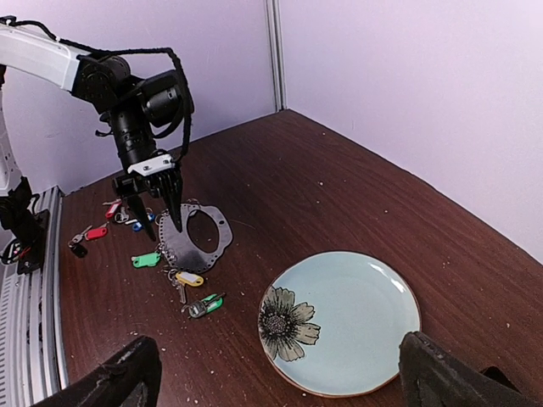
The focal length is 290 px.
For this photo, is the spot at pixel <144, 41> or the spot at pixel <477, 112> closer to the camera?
spot at pixel <477, 112>

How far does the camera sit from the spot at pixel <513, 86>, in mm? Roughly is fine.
300

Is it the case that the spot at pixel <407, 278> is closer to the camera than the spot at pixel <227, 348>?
no

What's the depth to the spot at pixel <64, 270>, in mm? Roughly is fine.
418

